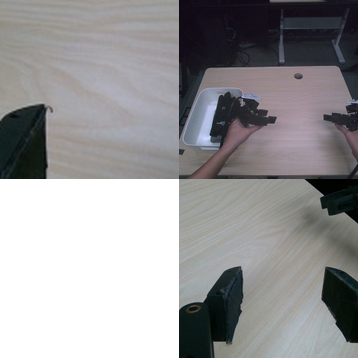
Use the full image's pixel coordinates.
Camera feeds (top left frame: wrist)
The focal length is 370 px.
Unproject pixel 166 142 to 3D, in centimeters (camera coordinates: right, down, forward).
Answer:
(3.6, 2.5, 17.2)

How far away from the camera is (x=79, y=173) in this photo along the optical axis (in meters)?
0.187

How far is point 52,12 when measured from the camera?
26.1 cm

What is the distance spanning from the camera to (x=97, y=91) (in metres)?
0.207

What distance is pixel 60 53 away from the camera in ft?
0.776

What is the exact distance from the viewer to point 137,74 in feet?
0.655

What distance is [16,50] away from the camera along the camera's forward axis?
10.23 inches

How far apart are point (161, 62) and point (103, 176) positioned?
0.067m

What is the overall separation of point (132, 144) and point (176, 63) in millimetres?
48

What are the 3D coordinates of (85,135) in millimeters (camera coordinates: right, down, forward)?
(-2, 24, 196)

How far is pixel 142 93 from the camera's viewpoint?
192 millimetres

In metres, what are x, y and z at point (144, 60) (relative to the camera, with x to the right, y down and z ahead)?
(0.030, -0.016, 0.202)

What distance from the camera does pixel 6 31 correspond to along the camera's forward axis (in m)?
0.276

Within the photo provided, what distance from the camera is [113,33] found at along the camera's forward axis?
22.4 cm
